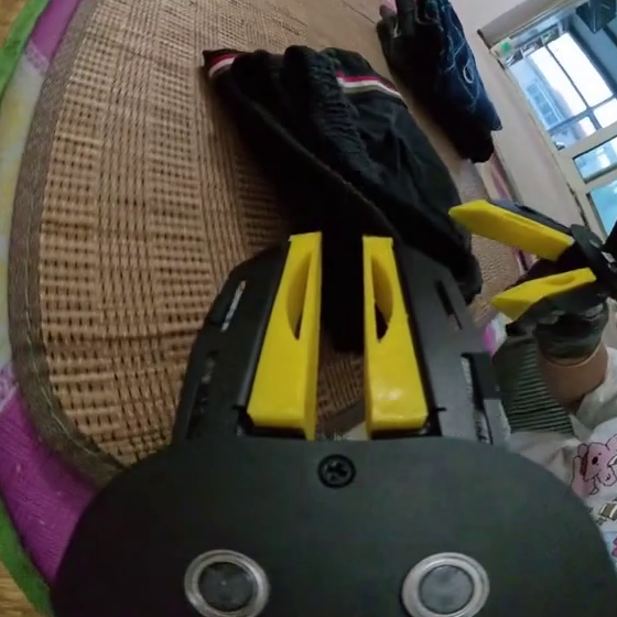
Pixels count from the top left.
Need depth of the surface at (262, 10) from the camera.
Its depth is about 26.5 centimeters.
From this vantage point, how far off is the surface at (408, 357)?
Depth: 7.7 centimeters.
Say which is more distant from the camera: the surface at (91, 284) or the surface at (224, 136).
The surface at (224, 136) is the farther one.
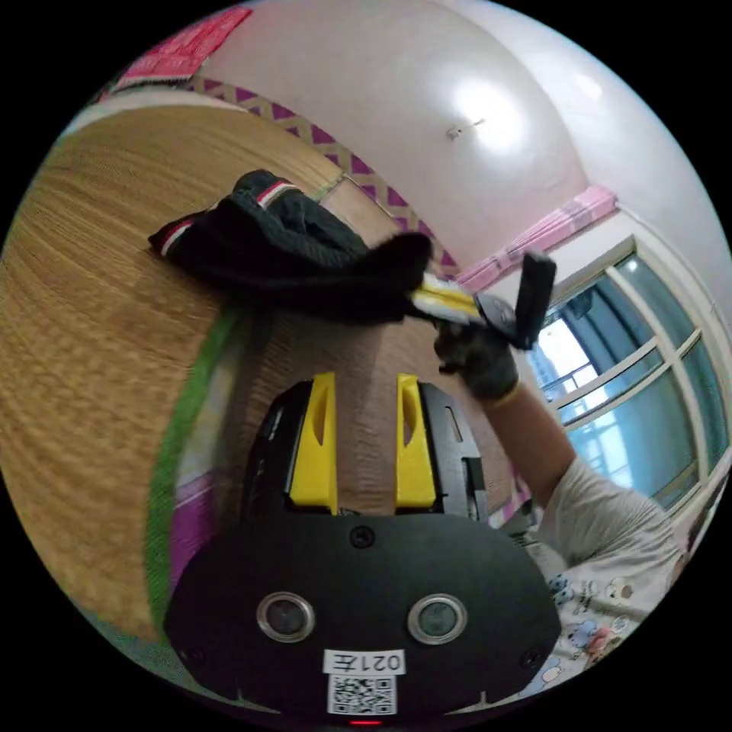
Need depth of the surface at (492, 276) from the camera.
Its depth is about 176.8 centimeters.
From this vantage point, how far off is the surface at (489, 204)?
Depth: 141.7 centimeters.
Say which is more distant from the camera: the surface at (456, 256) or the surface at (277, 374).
The surface at (456, 256) is the farther one.
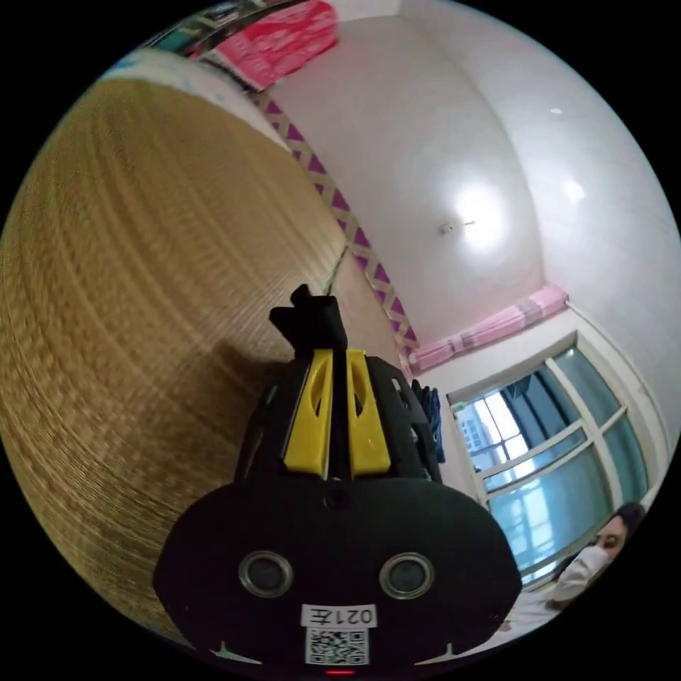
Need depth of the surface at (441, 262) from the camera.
Its depth is about 177.8 centimeters.
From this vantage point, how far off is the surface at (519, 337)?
Depth: 169.9 centimeters.
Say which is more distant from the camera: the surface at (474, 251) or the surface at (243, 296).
The surface at (474, 251) is the farther one.
